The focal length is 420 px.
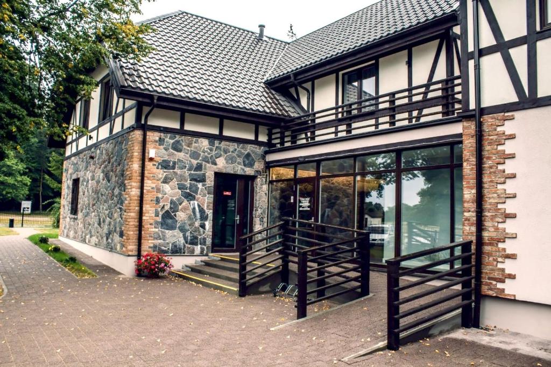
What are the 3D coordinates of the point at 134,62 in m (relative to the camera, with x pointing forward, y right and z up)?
(10.93, -3.67, 3.15)

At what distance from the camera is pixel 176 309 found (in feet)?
23.7

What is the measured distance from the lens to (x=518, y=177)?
5.75 metres

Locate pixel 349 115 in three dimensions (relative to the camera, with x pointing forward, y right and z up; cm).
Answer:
(1088, 192, 176)

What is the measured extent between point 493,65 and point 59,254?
1278cm

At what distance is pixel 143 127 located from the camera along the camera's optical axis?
416 inches

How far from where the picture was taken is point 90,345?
5.25 meters

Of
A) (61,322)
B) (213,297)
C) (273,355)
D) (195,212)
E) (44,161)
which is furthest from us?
(44,161)

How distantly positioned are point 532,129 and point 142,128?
8429 millimetres

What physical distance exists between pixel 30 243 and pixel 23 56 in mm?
10483

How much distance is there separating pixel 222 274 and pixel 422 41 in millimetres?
7057

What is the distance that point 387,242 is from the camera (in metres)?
9.31

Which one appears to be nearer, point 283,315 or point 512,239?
point 512,239

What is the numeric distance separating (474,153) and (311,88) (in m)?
7.19

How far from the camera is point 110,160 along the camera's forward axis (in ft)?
39.3

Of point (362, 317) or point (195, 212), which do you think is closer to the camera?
point (362, 317)

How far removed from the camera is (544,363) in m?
4.64

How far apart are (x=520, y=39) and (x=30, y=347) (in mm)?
7645

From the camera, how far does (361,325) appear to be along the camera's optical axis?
5941mm

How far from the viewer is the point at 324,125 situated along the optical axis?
1183cm

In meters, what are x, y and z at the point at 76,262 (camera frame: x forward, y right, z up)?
(11.75, -5.58, -2.21)

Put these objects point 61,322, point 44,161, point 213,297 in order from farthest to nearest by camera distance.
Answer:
point 44,161 > point 213,297 > point 61,322

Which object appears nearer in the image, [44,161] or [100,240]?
[100,240]
